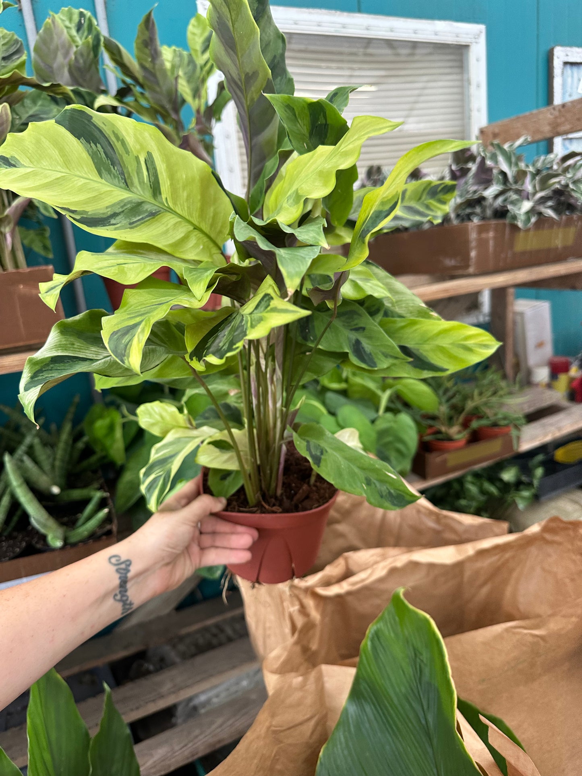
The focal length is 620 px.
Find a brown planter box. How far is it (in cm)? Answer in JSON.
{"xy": [462, 457], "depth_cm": 135.3}
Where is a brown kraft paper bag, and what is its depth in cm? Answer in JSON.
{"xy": [356, 537], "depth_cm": 87.2}
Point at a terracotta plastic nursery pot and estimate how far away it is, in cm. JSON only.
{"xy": [282, 542], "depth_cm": 72.1}
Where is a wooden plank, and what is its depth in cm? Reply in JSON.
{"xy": [150, 634], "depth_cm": 123.3}
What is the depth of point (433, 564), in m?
0.742
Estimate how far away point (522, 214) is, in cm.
115.1
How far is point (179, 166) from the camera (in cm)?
59.1
